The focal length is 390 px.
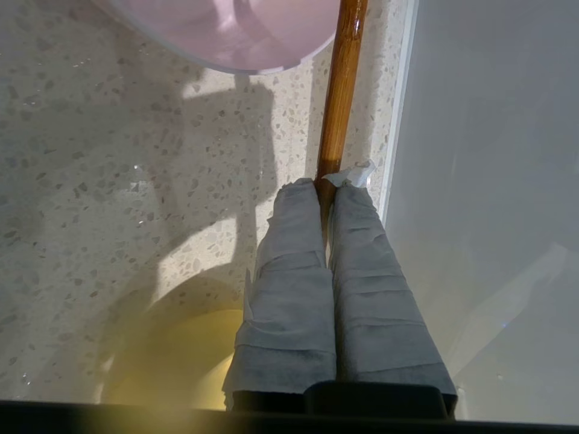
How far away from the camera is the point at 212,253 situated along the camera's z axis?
182 mm

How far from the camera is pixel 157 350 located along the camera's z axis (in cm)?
16.8

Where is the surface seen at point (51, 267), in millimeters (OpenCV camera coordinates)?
(-85, 18, 135)

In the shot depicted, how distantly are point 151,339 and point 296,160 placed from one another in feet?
0.37

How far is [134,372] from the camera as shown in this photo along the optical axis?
0.17m

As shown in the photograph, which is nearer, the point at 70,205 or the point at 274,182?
the point at 70,205

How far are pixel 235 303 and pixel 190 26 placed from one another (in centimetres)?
12.9

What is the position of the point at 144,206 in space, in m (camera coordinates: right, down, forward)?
(-0.058, -0.004, 0.153)

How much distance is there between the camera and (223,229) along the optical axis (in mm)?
182

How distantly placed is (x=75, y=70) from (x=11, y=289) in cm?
7.7

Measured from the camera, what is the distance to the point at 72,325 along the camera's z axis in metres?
0.15

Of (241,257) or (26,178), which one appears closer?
(26,178)

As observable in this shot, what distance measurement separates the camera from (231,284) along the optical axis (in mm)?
194

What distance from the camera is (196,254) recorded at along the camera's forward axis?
17.6cm

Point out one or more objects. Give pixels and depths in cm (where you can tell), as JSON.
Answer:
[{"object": "plain white wall panel", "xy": [531, 211]}, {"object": "speckled counter", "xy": [78, 180], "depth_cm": 13.4}, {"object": "pale pink bowl", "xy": [236, 30]}, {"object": "yellow-green bowl", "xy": [175, 355], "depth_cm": 16.4}, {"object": "brown chopstick", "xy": [341, 91]}]

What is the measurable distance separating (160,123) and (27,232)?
0.199 feet

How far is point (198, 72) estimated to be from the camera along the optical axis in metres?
0.15
